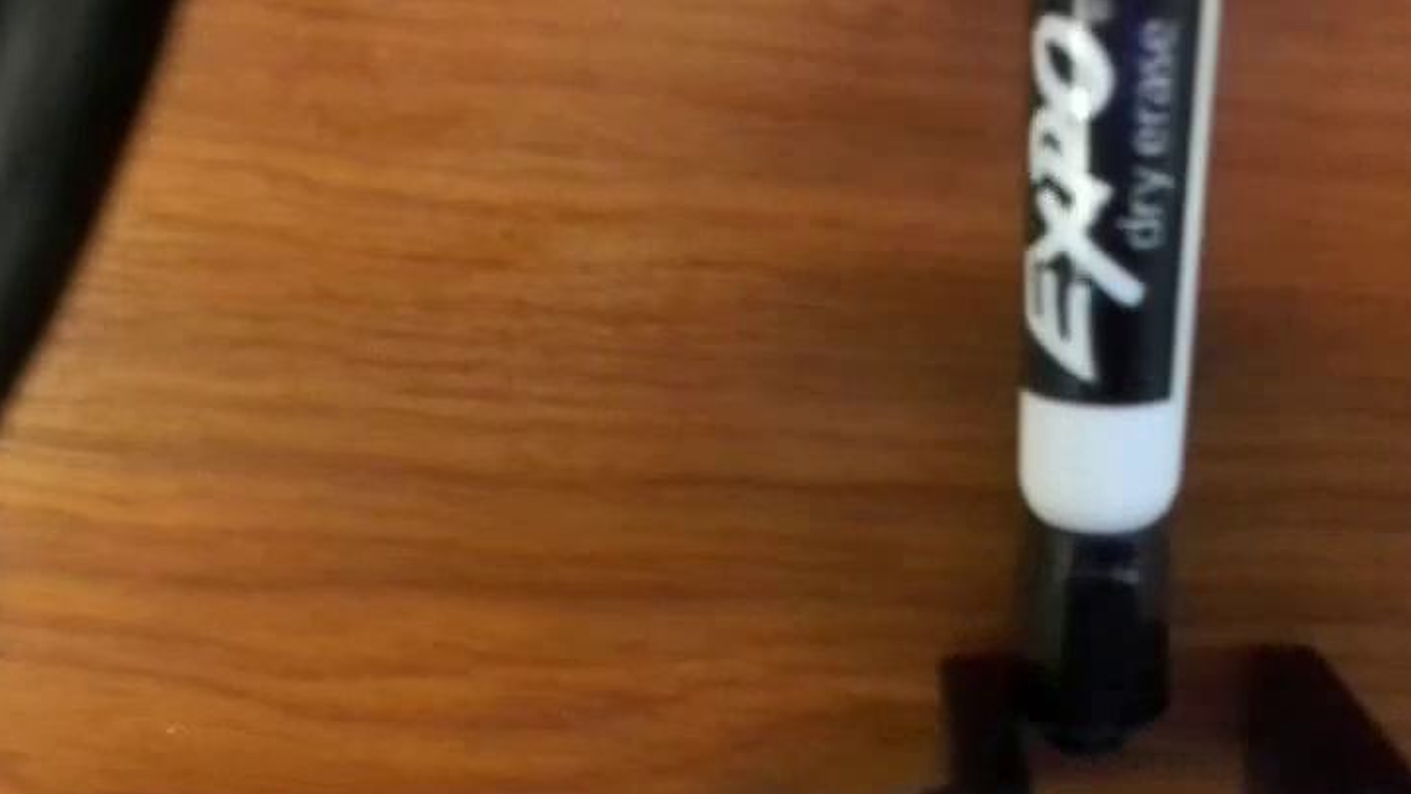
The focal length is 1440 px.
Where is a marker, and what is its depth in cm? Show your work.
Position in the image: (1112, 228)
Edges: (1022, 308), (1196, 316)
Size in the image = √((1196 - 1022)² + (316 - 308)²) = 174 px
Physical size ≈ 1.7 cm
Distance = focal length × physical size / size in the image = 1440 × 1.7 / 174 = 14.1 cm
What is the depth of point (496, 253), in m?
0.16
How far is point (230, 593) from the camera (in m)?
0.18
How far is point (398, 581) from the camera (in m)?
0.17
